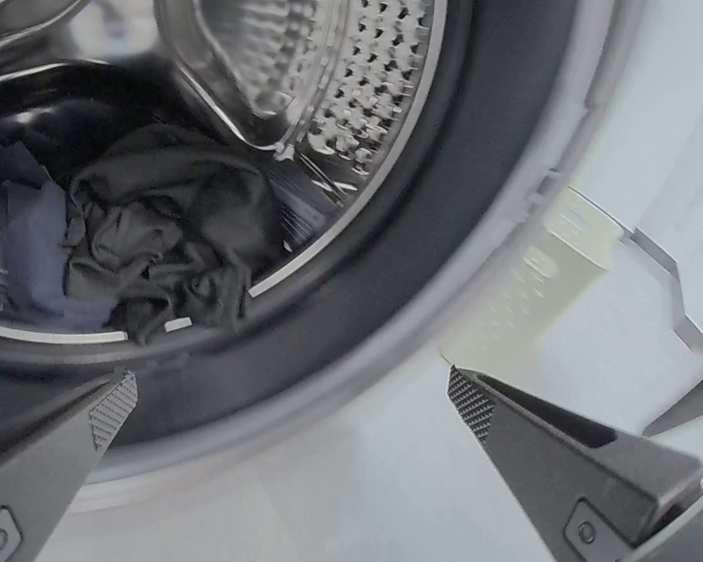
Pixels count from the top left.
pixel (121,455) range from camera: 138 millimeters
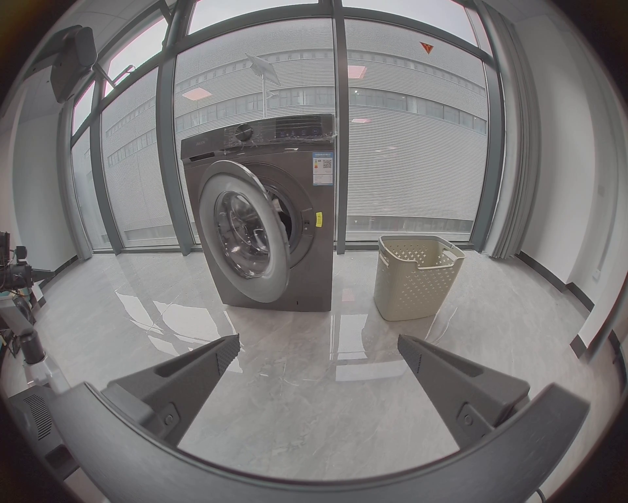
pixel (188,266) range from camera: 1246 millimeters
